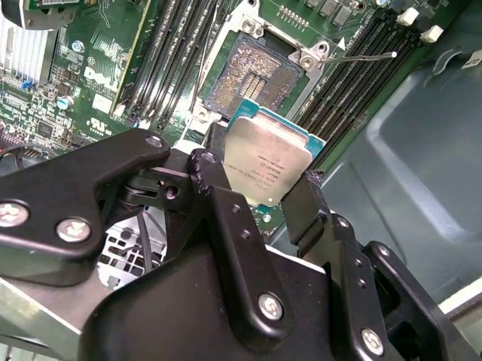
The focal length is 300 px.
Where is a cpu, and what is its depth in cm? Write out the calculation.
Position in the image: (273, 155)
Edges: (225, 137), (298, 178)
Size in the image = √((298 - 225)² + (178 - 137)²) = 84 px
Physical size ≈ 4.2 cm
Depth = focal length × physical size / size in the image = 300 × 4.2 / 84 = 15.0 cm
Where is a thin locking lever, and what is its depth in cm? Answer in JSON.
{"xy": [365, 58], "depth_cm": 15.6}
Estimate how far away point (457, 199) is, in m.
0.139
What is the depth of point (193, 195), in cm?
10.6
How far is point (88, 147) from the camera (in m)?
0.084
